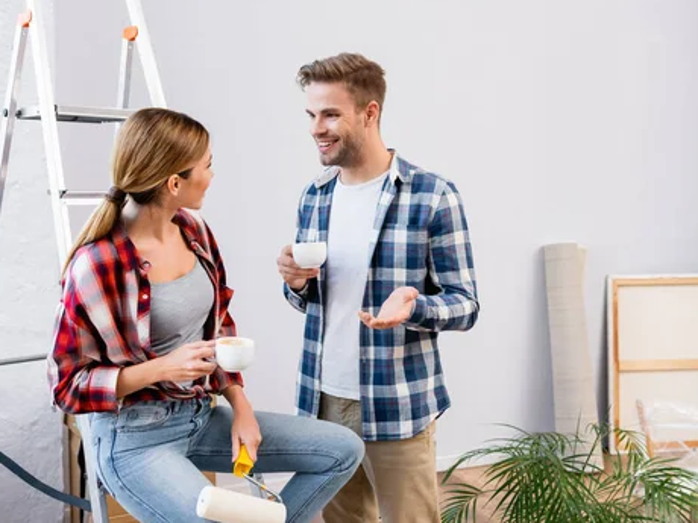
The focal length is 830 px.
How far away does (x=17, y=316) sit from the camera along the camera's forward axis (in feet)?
9.18

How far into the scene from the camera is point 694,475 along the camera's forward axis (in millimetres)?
2230

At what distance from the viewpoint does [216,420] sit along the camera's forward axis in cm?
172

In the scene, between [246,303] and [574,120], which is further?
[574,120]

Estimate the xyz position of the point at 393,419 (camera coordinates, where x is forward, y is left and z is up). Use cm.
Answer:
(203, -11, -39)

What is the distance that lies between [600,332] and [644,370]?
290mm

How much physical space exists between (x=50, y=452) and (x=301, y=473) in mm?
1531

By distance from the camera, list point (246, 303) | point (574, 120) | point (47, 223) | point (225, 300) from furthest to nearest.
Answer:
point (574, 120), point (246, 303), point (47, 223), point (225, 300)

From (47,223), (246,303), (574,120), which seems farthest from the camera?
(574,120)

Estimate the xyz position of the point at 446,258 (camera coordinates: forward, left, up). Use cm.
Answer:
(208, -25, 1)

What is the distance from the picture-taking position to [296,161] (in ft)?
11.6

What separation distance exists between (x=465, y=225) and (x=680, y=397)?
2693 millimetres

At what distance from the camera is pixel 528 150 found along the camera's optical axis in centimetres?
404

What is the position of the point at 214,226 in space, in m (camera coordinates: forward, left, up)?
(3.38, 0.54, 0.14)

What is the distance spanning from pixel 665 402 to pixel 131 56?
309 centimetres

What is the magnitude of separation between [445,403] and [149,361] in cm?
90

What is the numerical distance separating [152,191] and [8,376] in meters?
1.50

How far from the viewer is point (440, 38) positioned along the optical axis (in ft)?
12.4

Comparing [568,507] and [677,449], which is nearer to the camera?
[568,507]

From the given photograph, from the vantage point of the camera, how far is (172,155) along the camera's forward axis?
5.34ft

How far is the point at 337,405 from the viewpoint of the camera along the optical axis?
2104mm

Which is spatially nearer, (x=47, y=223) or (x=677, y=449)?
(x=47, y=223)

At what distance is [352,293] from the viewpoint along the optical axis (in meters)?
2.10
